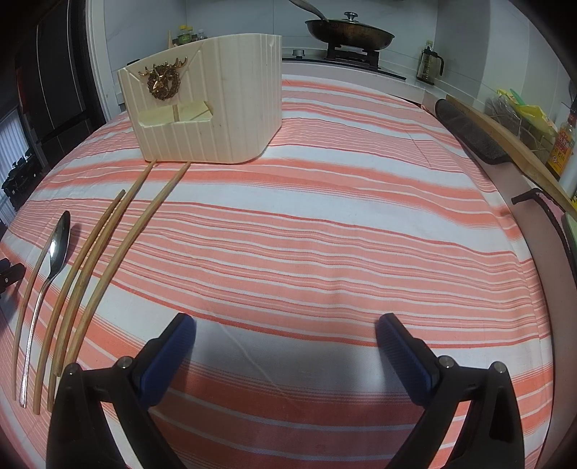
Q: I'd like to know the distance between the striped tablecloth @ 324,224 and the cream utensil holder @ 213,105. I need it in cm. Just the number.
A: 13.5
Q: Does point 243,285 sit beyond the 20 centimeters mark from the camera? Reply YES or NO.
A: NO
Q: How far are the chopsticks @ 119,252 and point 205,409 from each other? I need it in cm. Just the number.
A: 12.4
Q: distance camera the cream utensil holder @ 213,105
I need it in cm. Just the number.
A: 14.9
